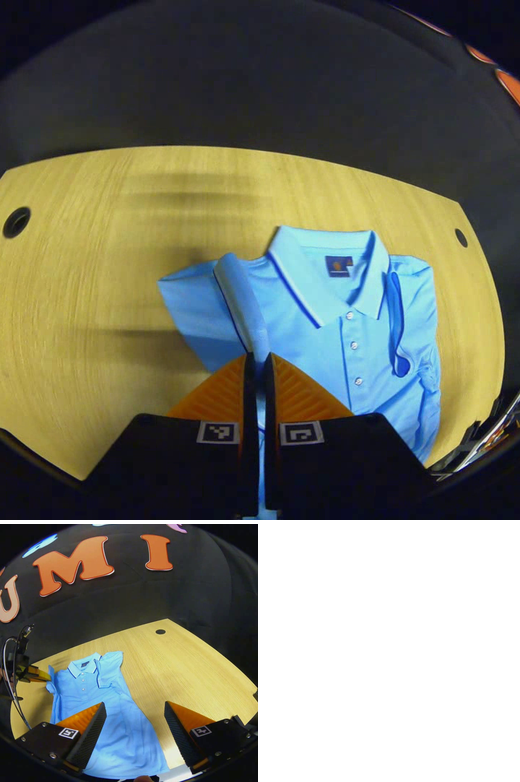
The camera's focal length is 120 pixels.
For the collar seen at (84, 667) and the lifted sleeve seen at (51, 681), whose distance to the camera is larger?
the collar
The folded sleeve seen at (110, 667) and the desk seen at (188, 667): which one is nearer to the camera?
the desk
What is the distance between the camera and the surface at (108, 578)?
39 centimetres
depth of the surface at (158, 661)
40 centimetres
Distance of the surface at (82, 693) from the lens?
34 centimetres
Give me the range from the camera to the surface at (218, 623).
55 centimetres
